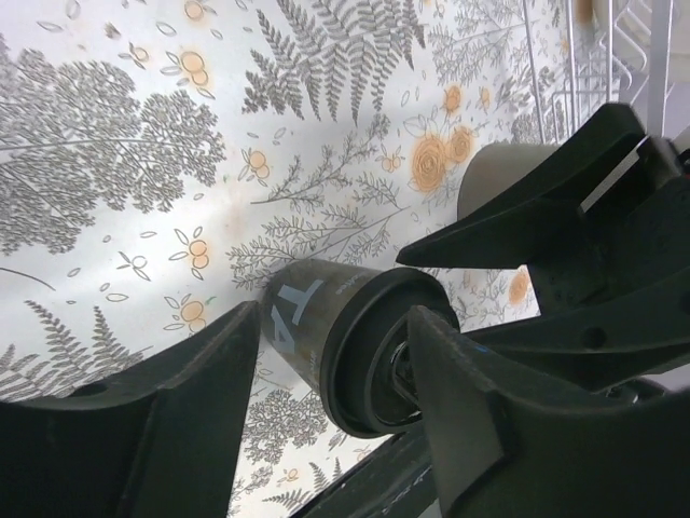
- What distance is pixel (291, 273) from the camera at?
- Looks like 26.2 cm.
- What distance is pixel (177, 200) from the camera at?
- Looks like 22.4 cm.
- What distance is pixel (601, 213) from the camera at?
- Looks like 20.2 cm.
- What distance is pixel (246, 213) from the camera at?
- Looks like 25.0 cm.
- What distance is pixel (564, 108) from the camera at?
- Looks like 45.5 cm.
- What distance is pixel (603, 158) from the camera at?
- Looks like 17.6 cm.
